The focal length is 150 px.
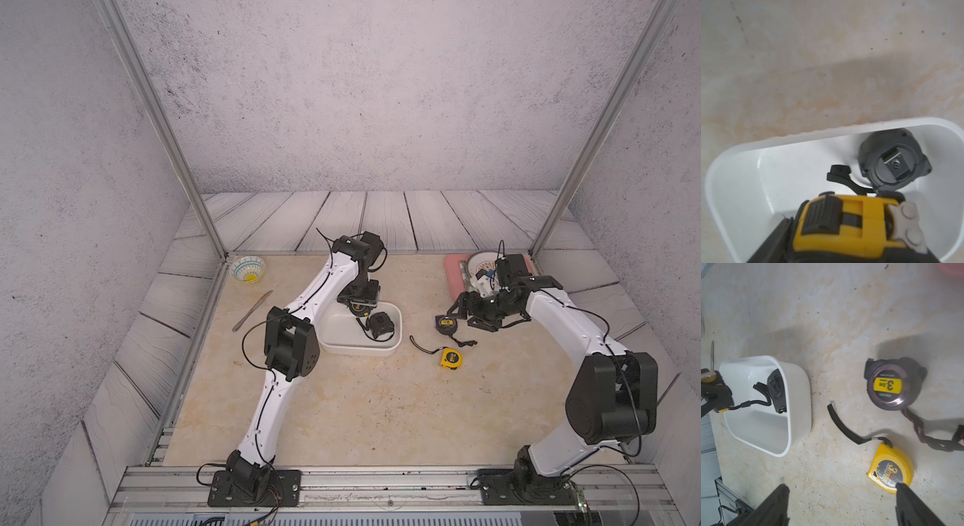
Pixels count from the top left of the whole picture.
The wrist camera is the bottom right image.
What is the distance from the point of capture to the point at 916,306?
174 millimetres

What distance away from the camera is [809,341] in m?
0.279

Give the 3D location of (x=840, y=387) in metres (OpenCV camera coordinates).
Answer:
(0.015, -0.009, 0.251)

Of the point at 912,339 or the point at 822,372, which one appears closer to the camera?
the point at 912,339

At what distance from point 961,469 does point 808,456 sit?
262 mm

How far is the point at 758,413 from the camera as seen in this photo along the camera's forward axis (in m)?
0.397

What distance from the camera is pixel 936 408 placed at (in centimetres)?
17.2

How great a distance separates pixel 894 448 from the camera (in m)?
0.195

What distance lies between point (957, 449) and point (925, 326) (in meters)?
0.133

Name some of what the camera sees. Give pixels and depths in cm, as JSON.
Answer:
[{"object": "yellow tape measure", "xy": [891, 470], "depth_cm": 18.7}, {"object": "yellow label", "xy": [892, 385], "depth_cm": 16.4}]

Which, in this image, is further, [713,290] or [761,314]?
[713,290]

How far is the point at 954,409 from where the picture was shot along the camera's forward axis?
0.529 ft

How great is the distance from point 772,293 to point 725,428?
0.465 metres

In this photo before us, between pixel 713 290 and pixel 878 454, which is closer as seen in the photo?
pixel 878 454

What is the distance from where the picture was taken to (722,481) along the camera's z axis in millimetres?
680

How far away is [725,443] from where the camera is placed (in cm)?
57.6

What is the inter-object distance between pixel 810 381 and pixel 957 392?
8.92 inches

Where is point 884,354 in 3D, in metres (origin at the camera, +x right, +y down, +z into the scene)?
(0.073, -0.050, 0.202)
